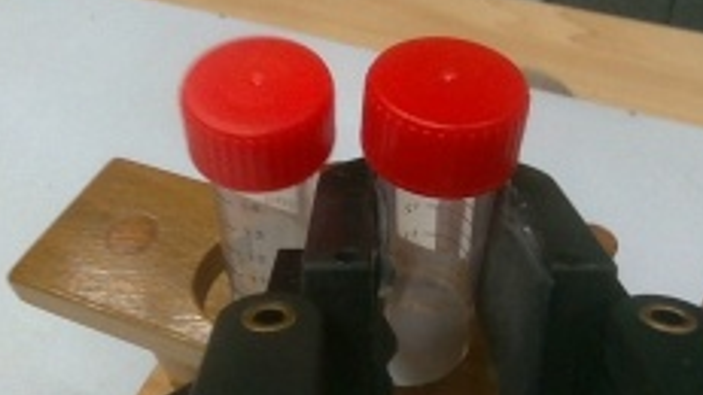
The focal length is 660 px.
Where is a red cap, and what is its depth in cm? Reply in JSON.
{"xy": [260, 83], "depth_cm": 8.8}
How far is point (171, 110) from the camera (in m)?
0.287
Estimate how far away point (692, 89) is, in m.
0.307
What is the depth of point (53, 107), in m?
0.292
